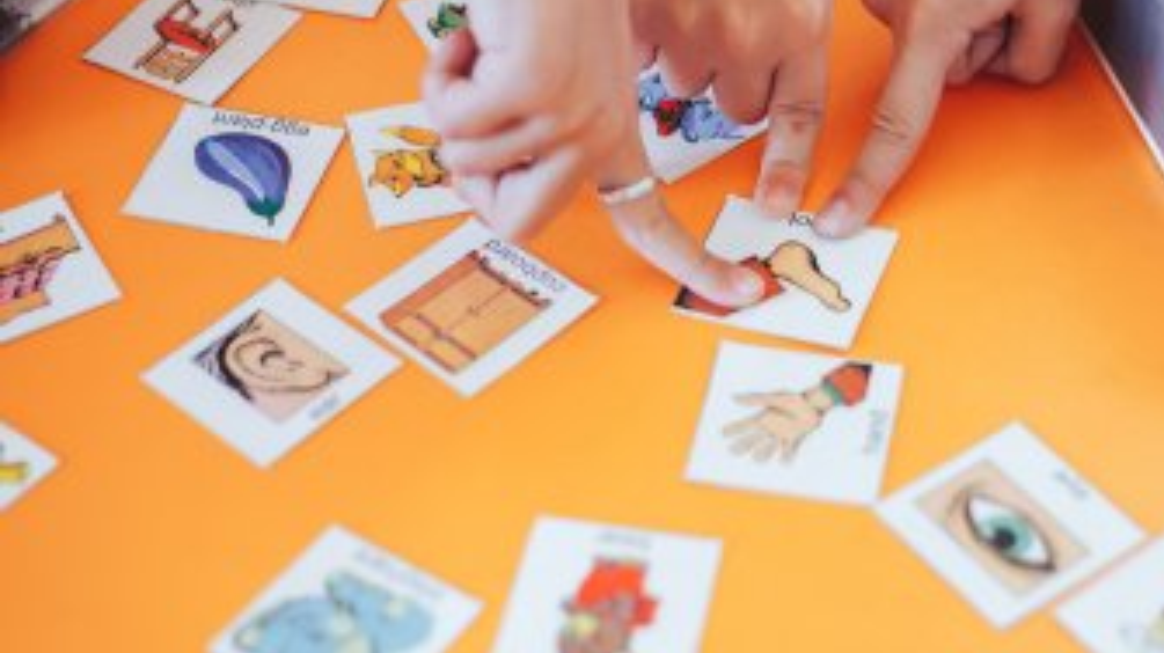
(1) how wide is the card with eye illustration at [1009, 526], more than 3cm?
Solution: yes
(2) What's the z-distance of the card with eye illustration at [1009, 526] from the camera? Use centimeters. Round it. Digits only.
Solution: 81
